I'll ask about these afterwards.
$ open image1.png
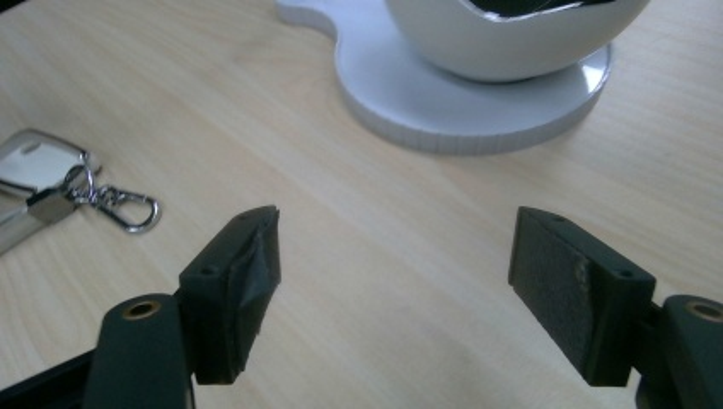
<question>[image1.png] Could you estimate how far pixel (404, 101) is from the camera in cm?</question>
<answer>21.3</answer>
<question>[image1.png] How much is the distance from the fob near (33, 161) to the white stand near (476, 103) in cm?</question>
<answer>27.1</answer>
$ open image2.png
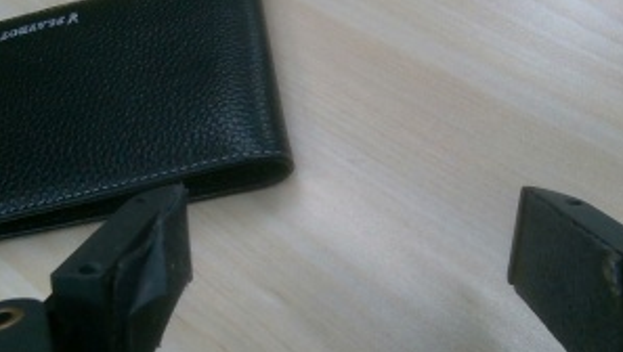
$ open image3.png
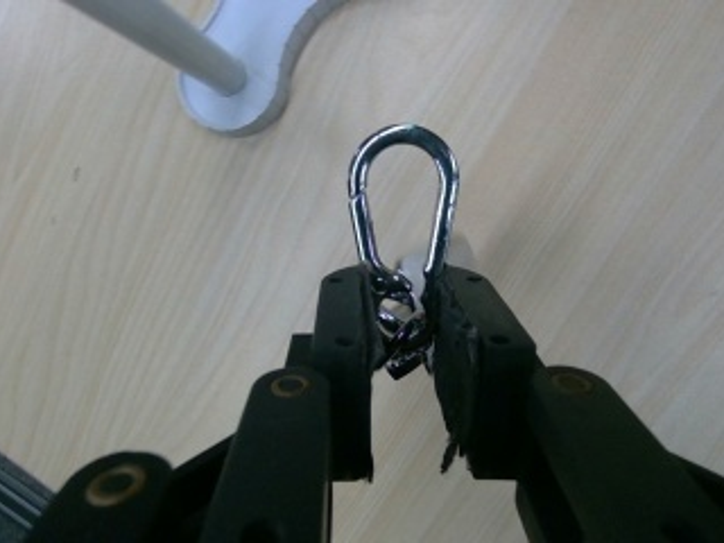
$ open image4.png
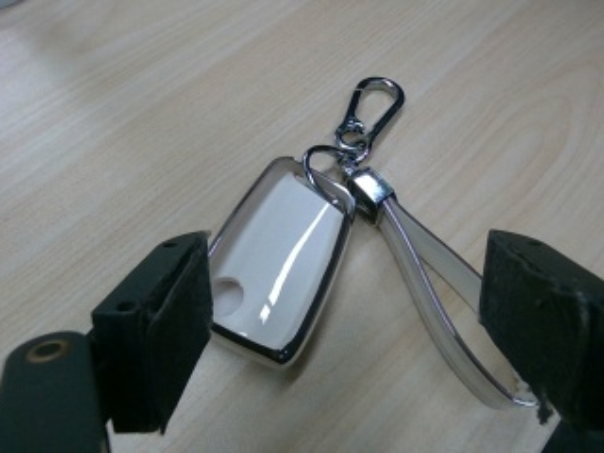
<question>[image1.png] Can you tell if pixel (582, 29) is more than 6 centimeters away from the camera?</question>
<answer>yes</answer>
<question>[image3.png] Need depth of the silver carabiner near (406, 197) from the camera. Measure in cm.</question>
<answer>26.0</answer>
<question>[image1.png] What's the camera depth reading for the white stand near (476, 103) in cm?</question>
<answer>20.5</answer>
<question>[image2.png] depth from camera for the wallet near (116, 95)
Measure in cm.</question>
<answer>15.3</answer>
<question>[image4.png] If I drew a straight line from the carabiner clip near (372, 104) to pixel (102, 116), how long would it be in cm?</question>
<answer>11.5</answer>
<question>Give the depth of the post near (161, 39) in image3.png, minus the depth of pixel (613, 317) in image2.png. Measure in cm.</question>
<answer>12.0</answer>
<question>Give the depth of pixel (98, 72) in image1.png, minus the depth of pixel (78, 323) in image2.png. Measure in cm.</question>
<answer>23.0</answer>
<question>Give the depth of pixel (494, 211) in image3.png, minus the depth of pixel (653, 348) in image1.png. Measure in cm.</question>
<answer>18.9</answer>
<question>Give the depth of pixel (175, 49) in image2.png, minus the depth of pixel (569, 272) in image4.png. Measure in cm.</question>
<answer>8.5</answer>
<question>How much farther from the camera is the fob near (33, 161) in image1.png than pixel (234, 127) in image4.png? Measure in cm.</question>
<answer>5.8</answer>
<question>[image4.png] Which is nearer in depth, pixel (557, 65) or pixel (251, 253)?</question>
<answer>pixel (251, 253)</answer>
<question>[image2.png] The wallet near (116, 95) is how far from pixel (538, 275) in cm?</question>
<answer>13.6</answer>
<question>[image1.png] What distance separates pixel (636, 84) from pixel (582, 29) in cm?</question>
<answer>9.2</answer>
